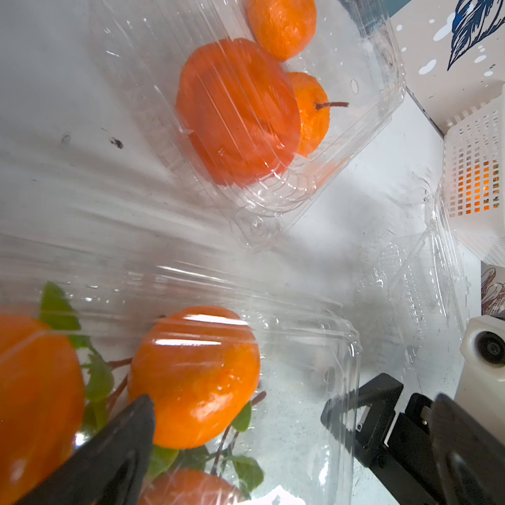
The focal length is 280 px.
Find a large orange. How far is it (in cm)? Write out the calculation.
Location: (237, 106)
Edge pixels: (187, 129), (293, 92)
Span in the image = √((293 - 187)² + (129 - 92)²) = 112 px
True span ≈ 6.4 cm
Distance from the camera = focal length × true span / span in the image = 280 × 6.4 / 112 = 16.0 cm
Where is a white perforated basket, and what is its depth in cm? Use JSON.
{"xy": [489, 167], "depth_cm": 46.0}
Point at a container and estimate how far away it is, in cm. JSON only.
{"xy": [354, 30], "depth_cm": 35.3}
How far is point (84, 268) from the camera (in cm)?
15.1
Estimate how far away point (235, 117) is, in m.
0.15
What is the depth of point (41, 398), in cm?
8.6
